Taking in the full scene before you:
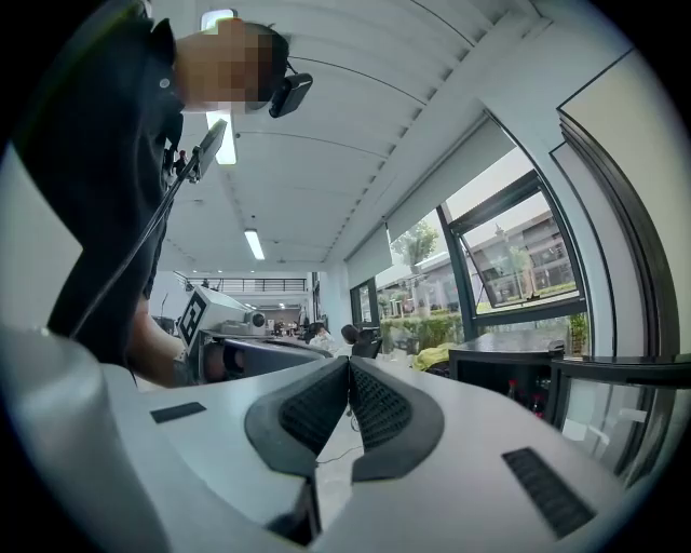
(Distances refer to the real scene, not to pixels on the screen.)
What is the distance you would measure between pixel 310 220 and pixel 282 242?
937 mm

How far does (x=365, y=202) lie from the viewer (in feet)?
7.217

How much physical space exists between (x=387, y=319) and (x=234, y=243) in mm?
3189

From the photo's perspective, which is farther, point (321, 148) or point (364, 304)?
point (364, 304)

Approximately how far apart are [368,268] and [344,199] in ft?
3.806

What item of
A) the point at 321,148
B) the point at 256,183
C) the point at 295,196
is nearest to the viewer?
the point at 321,148

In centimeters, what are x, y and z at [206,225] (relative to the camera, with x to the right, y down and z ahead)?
(-236.4, -86.1, 216.1)

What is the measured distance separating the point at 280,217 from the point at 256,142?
51.80 inches

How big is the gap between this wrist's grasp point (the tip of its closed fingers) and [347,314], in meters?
3.449

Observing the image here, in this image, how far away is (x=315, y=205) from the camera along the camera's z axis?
2305mm

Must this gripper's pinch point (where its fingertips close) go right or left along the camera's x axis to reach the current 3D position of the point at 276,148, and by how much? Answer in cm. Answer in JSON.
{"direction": "left", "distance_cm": 71.7}

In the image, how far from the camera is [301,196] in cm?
206.9

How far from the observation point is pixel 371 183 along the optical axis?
77.40 inches

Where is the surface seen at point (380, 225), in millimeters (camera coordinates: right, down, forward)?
(485, -771, 2356)

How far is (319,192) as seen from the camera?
2056 millimetres

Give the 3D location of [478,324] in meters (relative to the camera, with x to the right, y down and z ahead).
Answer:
(1.053, 0.387, 1.083)

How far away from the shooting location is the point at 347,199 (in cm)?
223.8

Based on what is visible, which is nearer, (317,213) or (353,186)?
(353,186)

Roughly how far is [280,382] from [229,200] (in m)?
2.453

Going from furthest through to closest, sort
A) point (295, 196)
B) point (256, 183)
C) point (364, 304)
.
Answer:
1. point (364, 304)
2. point (295, 196)
3. point (256, 183)

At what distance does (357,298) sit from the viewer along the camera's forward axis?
3337 millimetres

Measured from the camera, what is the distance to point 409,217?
175.7cm

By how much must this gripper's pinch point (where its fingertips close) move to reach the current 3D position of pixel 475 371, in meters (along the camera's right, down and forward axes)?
(0.438, 0.267, 0.317)

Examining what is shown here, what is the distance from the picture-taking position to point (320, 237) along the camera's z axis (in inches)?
126.35

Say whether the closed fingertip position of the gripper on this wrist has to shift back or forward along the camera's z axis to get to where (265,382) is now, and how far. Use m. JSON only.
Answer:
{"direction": "back", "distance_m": 0.044}

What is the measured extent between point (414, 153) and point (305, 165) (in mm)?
1166

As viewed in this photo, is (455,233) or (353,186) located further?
(353,186)
